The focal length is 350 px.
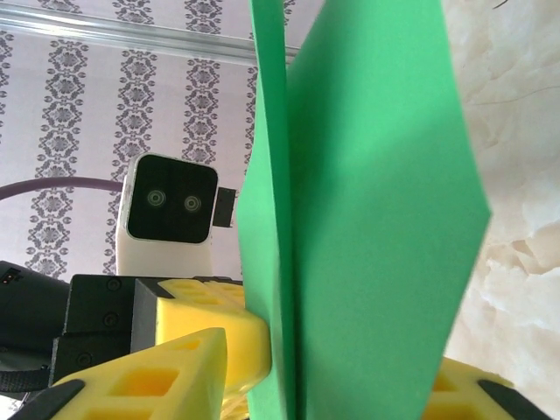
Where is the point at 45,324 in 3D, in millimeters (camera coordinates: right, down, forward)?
(-125, 59, 182)

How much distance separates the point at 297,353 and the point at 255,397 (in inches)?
0.90

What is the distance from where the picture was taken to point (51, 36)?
0.671 m

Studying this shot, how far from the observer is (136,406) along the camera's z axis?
57mm

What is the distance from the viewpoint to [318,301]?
0.071 meters

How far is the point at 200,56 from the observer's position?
72.4 cm

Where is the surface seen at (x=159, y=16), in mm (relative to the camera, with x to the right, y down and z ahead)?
(-234, -384, 661)

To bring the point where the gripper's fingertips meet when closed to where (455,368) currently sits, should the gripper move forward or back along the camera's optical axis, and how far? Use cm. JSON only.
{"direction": "back", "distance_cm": 2.6}

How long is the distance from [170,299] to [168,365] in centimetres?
3.5

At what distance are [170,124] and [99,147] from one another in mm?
147

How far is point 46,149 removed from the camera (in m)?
0.669

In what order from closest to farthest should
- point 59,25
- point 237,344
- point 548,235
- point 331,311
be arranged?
point 331,311 → point 237,344 → point 548,235 → point 59,25

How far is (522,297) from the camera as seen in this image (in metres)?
0.199

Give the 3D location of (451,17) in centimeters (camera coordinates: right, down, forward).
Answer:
(13.8, -15.8, 27.3)

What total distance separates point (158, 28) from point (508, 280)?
0.737m

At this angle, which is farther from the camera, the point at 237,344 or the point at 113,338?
the point at 113,338

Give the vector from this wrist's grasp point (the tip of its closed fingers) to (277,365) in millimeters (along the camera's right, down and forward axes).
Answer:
(-1, 2, -10)

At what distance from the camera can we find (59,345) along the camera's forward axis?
0.128 meters

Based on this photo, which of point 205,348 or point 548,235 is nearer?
point 205,348

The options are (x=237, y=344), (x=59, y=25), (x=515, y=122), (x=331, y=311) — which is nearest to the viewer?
(x=331, y=311)

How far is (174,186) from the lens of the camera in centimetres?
15.9

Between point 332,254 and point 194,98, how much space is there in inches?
28.64

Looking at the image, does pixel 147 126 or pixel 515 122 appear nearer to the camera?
pixel 515 122

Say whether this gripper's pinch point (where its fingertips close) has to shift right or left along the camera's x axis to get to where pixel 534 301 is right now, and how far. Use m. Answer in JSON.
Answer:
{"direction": "right", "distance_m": 0.142}

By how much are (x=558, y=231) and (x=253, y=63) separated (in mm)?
689

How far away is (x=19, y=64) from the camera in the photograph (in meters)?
0.663

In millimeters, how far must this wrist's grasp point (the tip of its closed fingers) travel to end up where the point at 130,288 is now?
80
